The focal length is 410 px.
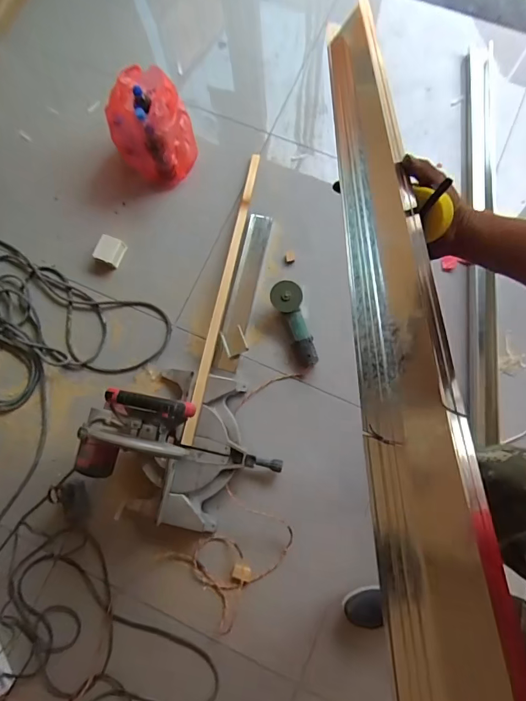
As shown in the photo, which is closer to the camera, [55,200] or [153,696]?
[153,696]

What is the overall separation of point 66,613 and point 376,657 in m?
0.896

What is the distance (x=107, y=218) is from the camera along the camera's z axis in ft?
4.579

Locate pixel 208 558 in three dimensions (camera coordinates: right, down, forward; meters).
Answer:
(-0.162, 0.616, 1.221)

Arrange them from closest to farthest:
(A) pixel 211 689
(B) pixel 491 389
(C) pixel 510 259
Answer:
(C) pixel 510 259 < (A) pixel 211 689 < (B) pixel 491 389

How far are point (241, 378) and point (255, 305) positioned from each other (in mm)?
251

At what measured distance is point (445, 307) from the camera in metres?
1.273

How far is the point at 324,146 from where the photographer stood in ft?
4.863

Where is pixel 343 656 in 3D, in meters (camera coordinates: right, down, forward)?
(0.229, 0.867, 1.170)

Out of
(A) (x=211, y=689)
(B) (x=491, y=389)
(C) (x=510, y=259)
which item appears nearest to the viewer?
(C) (x=510, y=259)

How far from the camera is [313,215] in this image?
148.3cm

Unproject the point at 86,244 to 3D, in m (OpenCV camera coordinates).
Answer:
(-0.593, -0.355, 1.383)

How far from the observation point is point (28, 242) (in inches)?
54.91

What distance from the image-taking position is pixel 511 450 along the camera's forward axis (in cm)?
68.4

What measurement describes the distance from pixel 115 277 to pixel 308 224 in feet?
2.264

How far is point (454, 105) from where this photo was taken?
1552 millimetres

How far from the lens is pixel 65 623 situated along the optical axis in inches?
46.84

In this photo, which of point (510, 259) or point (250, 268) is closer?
point (510, 259)

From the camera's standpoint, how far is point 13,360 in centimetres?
132.1

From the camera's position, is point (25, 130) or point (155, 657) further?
point (25, 130)

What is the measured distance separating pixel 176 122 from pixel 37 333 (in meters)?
0.809

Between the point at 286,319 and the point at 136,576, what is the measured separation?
2.963 feet

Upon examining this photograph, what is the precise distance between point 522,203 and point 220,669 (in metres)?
2.520
